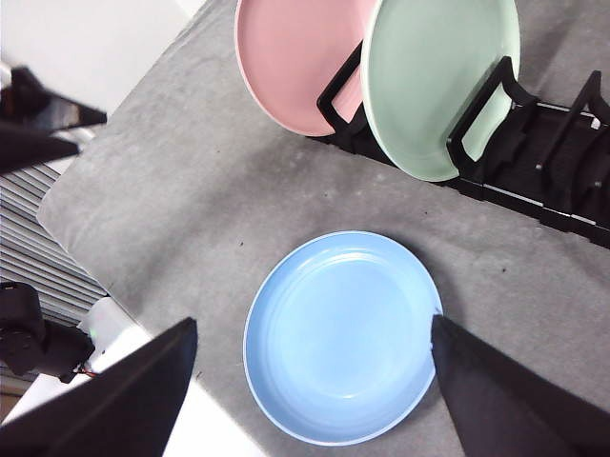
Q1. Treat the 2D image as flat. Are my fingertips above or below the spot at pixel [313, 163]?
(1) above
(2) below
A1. (2)

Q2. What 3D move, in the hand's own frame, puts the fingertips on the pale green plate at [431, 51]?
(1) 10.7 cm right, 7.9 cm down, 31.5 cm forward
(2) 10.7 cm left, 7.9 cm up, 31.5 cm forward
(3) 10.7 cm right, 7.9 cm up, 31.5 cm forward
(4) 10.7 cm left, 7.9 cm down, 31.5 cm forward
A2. (3)

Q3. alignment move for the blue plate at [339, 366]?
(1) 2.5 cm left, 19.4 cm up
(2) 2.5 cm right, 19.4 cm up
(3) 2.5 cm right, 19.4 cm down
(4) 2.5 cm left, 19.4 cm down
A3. (3)

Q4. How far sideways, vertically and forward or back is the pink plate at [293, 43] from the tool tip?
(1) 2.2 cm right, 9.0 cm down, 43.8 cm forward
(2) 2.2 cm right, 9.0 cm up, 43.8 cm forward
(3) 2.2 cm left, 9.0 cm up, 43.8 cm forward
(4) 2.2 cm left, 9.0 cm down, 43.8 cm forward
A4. (3)

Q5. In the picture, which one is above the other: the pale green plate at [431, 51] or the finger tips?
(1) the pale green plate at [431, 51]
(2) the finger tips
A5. (1)

